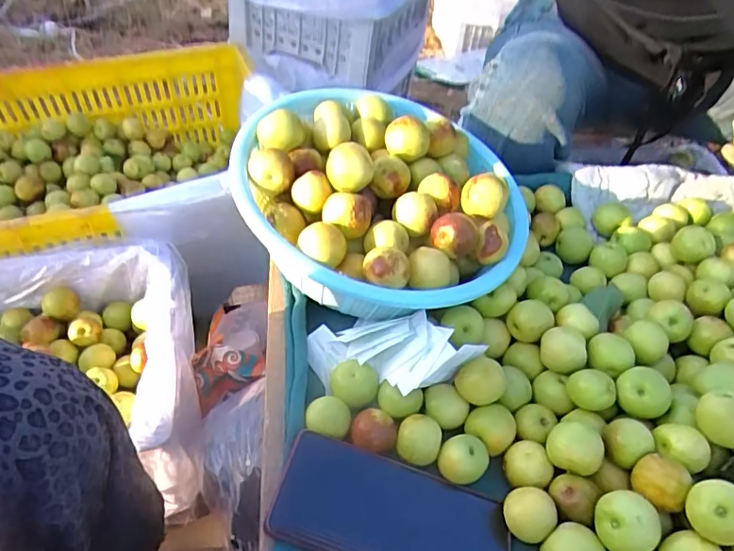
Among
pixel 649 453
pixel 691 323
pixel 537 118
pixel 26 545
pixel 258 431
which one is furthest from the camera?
pixel 537 118

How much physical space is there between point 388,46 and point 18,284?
0.726 m

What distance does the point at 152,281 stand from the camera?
68.3cm

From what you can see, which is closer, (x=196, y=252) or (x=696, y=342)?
(x=696, y=342)

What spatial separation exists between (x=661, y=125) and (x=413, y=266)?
2.182 ft

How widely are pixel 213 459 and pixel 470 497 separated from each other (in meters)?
0.268

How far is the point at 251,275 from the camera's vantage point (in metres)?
0.789

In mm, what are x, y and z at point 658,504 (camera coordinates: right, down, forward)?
(190, 149, 346)

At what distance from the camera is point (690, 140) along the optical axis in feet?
3.052

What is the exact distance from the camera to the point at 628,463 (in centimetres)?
37.2

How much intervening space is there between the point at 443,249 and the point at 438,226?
0.019 meters

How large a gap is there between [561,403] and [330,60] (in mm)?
727

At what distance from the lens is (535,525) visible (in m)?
0.358

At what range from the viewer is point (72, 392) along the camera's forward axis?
31.1cm

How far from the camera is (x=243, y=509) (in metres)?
0.500

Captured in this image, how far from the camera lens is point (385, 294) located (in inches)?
15.80

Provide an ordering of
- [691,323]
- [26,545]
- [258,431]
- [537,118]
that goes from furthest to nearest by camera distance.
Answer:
[537,118]
[258,431]
[691,323]
[26,545]

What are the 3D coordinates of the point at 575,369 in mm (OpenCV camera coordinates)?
(165, 74, 419)

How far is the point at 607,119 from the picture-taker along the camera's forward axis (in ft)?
3.154

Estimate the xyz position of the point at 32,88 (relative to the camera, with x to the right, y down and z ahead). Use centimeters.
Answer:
(-52.3, -29.3, 83.2)

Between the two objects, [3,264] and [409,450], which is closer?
[409,450]

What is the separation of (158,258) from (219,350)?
0.142 metres

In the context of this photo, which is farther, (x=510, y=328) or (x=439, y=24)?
(x=439, y=24)
